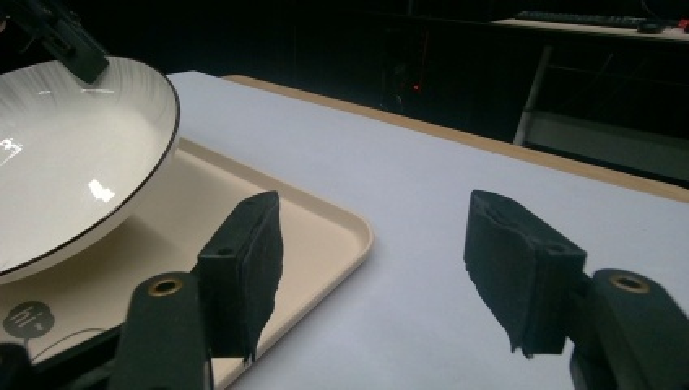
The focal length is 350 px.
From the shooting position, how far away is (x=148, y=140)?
24.4 centimetres

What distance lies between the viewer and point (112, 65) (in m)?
0.263

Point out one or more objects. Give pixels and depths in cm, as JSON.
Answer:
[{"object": "plate", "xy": [73, 153], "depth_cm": 24.8}, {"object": "tray floor", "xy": [317, 236], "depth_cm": 25.8}]

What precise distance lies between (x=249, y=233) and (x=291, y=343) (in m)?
0.128

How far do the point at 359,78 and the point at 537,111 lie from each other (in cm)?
79.7

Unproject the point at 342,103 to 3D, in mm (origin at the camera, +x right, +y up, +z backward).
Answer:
(-3, 159, -614)

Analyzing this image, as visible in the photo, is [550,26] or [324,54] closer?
[550,26]

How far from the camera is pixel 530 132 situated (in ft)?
5.094

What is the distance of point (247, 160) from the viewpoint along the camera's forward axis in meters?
0.363

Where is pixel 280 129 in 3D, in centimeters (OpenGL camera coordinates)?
(-7.9, 8.1, -44.0)

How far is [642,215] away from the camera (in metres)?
0.304

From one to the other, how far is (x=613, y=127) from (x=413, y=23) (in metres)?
0.890

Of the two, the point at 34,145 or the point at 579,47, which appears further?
the point at 579,47

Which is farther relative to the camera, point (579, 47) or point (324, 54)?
point (324, 54)

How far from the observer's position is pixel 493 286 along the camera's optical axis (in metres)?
0.083

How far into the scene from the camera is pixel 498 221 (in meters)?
0.081

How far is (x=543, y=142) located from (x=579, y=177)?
1.359m

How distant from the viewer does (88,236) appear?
18.0cm
